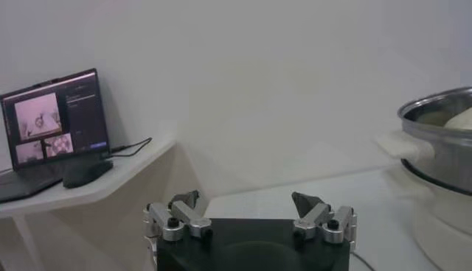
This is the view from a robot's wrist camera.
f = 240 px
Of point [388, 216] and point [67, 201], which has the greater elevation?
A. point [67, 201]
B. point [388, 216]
A
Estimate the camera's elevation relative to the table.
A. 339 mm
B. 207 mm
A
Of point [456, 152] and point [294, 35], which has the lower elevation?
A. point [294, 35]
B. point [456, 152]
B
